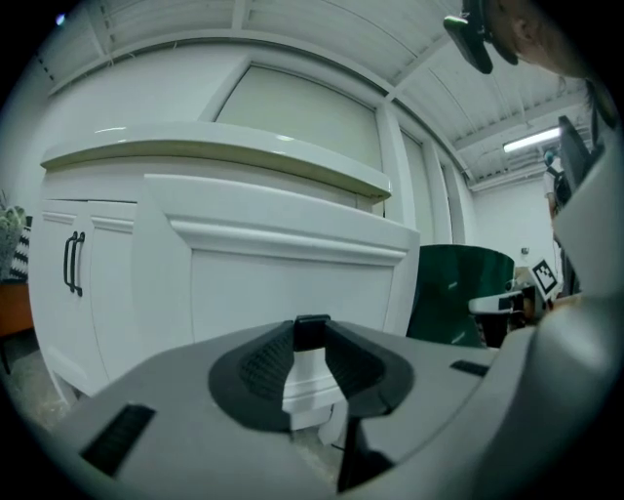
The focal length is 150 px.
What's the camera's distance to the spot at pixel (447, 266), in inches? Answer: 17.5 in
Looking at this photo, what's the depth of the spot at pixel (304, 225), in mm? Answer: 125 mm
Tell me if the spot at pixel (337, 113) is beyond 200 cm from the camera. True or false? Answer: false
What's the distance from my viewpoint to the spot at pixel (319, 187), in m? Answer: 0.271 m
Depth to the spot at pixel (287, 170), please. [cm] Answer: 24.5 cm
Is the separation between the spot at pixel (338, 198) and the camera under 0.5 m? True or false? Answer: true
